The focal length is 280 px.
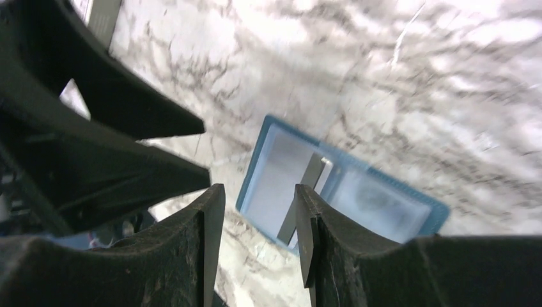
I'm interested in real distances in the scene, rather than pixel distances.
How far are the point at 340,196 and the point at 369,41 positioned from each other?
0.113 metres

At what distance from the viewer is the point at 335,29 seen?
0.209 m

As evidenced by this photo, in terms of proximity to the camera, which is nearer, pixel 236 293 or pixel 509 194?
pixel 509 194

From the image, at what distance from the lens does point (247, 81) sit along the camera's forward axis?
26.1cm

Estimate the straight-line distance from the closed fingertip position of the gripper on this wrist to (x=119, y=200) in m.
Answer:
0.082

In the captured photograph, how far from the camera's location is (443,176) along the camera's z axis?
17.8 centimetres

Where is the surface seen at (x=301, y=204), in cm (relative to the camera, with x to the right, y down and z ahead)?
(1.3, 2.3, 12.8)

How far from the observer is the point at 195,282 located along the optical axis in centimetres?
9.1

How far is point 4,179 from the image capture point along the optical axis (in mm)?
117

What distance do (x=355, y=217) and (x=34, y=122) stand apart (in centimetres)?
19.0

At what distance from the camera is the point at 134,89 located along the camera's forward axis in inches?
7.19

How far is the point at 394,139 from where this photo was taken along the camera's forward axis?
0.193m

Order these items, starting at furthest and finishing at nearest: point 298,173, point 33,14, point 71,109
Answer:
point 298,173
point 33,14
point 71,109

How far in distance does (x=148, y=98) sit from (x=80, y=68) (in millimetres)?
41

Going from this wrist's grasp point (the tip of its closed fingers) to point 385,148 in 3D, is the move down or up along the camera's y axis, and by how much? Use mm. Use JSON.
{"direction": "up", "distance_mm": 24}

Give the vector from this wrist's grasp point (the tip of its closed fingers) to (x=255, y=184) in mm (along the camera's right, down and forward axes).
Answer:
(-9, 8, 102)

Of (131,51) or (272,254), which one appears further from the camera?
(131,51)

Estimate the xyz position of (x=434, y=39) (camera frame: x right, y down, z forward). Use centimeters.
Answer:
(10.2, -7.3, 17.4)

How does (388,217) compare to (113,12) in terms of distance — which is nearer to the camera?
(388,217)

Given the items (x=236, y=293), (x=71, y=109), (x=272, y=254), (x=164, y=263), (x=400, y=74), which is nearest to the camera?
(x=164, y=263)

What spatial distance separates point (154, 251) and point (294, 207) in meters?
0.174

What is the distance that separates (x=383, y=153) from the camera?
0.651 feet

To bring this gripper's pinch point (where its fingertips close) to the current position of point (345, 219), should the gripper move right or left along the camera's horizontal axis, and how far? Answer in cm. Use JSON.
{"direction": "right", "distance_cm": 3.2}

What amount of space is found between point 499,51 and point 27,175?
24.8 cm

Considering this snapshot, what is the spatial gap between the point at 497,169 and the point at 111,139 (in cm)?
21.4

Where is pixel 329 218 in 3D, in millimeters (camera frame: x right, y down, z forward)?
(19, 22, 96)

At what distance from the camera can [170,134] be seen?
21.1 cm
